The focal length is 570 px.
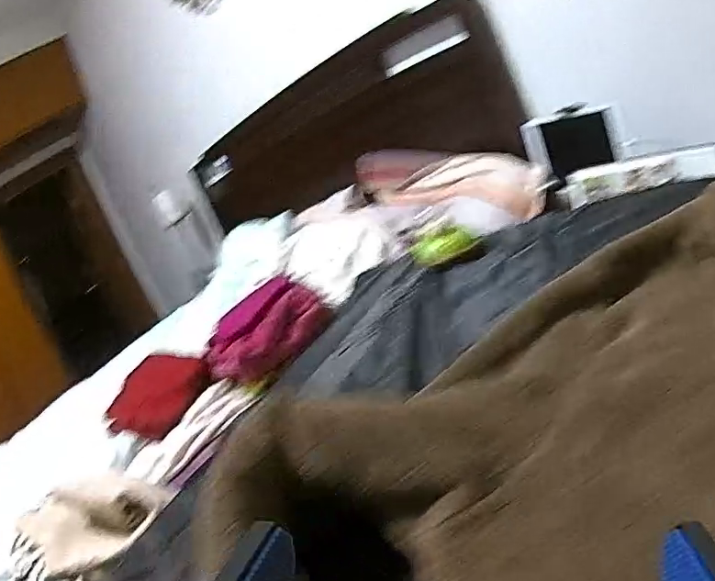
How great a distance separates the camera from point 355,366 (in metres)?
0.441

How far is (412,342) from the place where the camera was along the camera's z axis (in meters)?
0.435

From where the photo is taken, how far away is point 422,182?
142.2cm

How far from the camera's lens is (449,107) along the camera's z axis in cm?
141.1

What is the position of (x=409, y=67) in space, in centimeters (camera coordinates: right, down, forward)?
(11.3, -59.0, 143.9)

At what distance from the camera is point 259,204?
229.4 cm

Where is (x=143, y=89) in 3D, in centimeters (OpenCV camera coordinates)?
(-111.1, -104.3, 267.6)

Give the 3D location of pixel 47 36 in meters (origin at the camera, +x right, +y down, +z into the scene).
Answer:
(-2.080, -1.721, 3.108)

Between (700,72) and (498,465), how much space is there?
43.38 inches

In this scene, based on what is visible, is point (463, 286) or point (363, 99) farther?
point (363, 99)

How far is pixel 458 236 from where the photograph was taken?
57.3cm

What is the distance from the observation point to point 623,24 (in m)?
1.036

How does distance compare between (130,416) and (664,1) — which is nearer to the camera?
(664,1)

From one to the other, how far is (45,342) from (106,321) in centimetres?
139.8

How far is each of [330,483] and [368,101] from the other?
1.519 metres

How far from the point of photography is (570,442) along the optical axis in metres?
0.213

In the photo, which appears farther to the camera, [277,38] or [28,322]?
[28,322]

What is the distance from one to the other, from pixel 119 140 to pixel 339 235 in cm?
230.8

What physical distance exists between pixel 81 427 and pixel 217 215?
143.4 cm

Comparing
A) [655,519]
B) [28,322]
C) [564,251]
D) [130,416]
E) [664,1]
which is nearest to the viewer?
[655,519]

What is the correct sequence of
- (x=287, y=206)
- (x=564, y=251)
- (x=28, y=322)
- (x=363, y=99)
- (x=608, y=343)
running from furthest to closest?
(x=28, y=322) > (x=287, y=206) > (x=363, y=99) > (x=564, y=251) > (x=608, y=343)

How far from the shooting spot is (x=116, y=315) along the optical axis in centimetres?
422.0

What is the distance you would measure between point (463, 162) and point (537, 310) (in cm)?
106.5
